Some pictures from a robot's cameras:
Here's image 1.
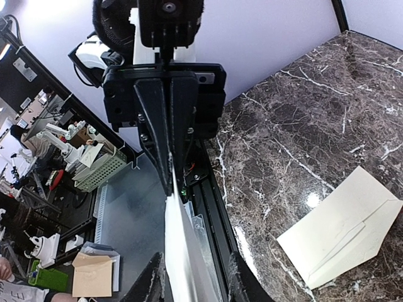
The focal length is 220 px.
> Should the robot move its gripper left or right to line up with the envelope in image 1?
Right.
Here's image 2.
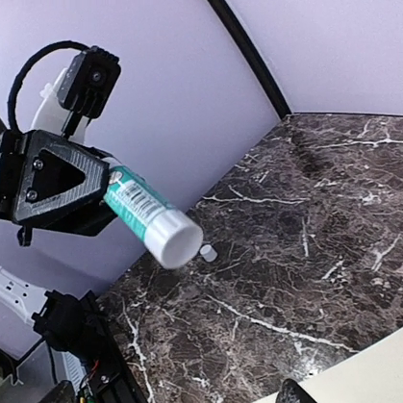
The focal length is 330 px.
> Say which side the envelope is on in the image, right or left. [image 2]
Right.
